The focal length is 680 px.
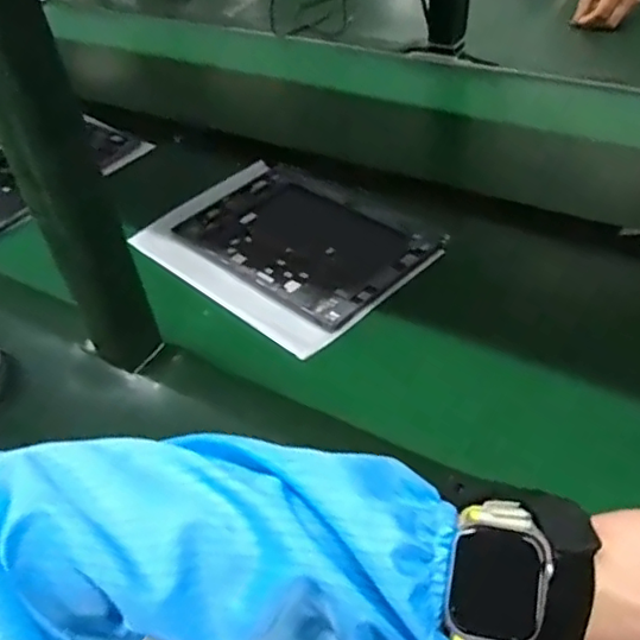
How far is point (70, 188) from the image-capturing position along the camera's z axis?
0.877 meters

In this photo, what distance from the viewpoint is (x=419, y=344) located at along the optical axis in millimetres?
654

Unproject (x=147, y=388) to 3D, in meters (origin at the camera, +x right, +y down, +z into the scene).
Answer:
(-0.152, 0.061, 0.608)

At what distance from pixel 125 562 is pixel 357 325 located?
1.352ft

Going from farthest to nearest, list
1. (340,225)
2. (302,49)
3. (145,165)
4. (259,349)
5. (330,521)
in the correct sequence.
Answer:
(302,49), (145,165), (340,225), (259,349), (330,521)

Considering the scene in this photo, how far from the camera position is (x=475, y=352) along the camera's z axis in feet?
2.149

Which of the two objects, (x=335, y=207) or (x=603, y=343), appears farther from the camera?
(x=335, y=207)

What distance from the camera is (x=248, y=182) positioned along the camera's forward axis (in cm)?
83.0

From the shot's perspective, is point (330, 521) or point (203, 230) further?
point (203, 230)

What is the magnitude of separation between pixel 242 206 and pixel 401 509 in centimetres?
58.3

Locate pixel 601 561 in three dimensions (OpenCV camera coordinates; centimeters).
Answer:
(12.0, 10.2, 28.7)

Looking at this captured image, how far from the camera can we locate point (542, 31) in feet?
4.286

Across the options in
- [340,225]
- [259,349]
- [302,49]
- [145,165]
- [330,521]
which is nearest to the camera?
[330,521]

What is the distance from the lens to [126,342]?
622 millimetres

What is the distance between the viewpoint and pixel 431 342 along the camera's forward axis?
0.655 metres

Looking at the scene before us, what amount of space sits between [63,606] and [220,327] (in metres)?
0.391

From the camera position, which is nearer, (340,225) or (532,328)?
(532,328)

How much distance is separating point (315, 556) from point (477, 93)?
1.123m

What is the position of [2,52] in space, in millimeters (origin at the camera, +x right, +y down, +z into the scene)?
(-202, -170, 443)

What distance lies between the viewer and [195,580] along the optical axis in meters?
0.269

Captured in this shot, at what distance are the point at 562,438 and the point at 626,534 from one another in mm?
338

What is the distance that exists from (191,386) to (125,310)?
0.092m

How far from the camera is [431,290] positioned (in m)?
0.669
